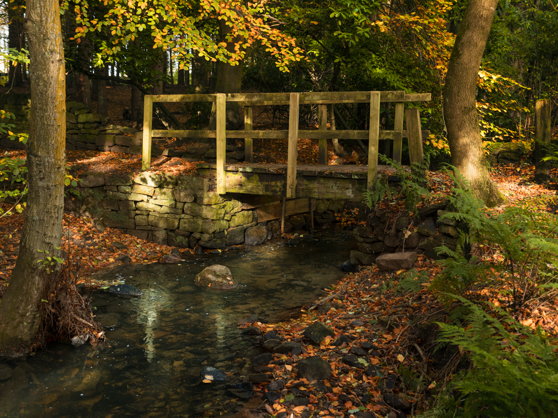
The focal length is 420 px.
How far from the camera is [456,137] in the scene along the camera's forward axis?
704 centimetres

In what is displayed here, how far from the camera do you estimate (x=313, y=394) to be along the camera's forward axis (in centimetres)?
388

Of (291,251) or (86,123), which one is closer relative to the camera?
(291,251)

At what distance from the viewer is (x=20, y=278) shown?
4.85 m

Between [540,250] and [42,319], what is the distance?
534 centimetres

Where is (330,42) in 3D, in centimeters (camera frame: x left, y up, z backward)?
(-139, 448, -1138)

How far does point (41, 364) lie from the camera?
4.69 meters

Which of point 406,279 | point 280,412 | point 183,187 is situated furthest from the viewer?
point 183,187

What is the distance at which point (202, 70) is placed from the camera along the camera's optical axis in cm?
1525

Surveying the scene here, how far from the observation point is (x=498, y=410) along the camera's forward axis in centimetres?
232

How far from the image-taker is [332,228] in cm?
1216

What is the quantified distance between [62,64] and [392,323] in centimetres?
483

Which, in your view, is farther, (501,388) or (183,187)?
(183,187)

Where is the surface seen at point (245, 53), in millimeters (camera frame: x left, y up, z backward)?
(865, 4048, -10974)

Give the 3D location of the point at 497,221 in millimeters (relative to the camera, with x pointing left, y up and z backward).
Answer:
(-2068, -114, -4014)

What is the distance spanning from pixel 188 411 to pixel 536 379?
2925 millimetres

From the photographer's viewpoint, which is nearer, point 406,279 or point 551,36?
point 406,279

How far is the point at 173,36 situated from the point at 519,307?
8.82 meters

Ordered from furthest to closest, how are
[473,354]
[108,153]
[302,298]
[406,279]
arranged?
[108,153] → [302,298] → [406,279] → [473,354]

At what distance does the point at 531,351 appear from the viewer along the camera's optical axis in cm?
264

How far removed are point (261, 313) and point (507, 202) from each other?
4257mm

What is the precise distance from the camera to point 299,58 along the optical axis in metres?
10.0

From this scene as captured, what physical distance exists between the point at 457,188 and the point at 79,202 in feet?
28.4
